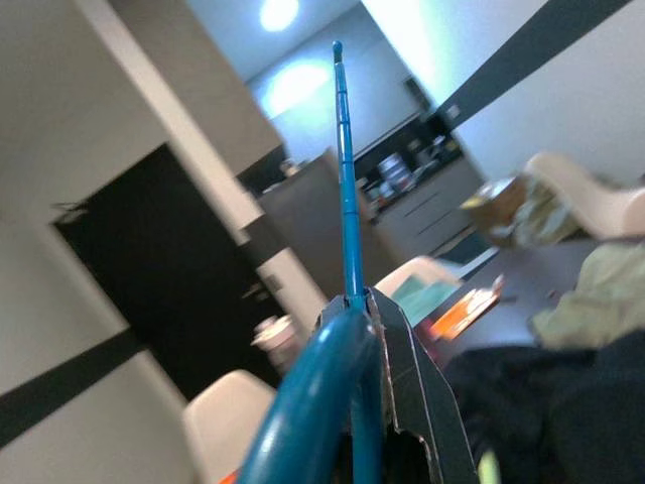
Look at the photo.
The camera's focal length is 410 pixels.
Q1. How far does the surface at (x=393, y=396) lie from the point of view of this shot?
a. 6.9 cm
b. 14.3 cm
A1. a

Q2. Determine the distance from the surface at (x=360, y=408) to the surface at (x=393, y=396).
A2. 0.6 cm.

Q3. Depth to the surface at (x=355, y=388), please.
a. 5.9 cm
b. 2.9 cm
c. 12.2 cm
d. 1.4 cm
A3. a

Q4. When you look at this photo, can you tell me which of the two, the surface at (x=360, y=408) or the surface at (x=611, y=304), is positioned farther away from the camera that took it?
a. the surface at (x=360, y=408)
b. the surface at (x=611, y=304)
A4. b

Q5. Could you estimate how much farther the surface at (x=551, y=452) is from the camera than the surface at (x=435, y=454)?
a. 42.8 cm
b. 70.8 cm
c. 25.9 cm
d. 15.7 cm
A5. c

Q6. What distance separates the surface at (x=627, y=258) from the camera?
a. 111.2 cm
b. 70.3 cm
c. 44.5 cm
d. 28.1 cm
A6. c

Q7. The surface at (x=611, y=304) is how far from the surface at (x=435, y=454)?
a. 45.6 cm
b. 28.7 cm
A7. a

